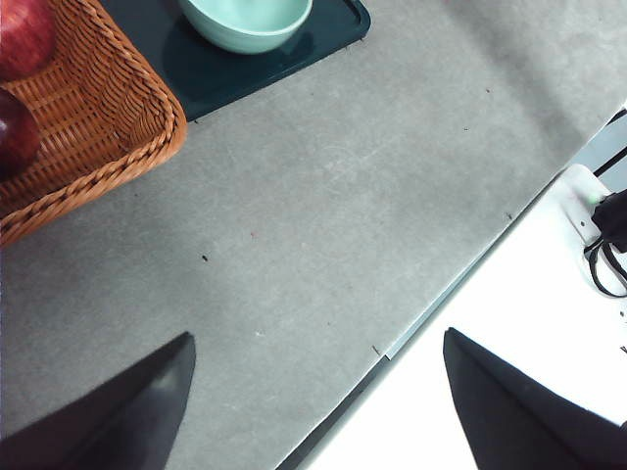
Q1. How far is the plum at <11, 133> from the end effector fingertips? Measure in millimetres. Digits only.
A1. 256

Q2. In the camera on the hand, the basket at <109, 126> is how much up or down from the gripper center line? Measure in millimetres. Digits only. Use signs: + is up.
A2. 29

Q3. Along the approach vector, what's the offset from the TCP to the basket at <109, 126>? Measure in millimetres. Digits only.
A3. 248

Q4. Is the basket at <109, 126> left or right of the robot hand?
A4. left

